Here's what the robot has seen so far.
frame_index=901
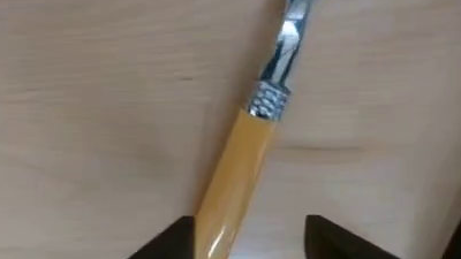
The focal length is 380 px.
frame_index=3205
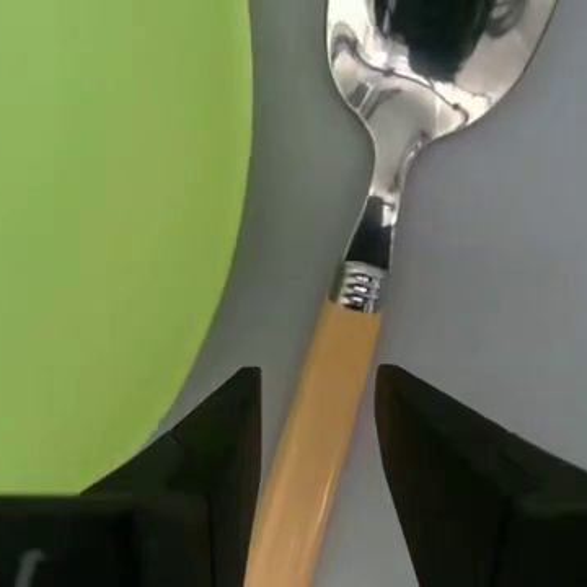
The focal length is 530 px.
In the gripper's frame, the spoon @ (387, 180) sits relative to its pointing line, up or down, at 1.5 inches up.
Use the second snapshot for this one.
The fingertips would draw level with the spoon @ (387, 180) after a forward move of 0.8 inches.
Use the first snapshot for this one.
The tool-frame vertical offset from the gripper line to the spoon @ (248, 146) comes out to 0.8 inches up.
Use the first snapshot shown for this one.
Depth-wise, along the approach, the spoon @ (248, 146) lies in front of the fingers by 0.7 inches.
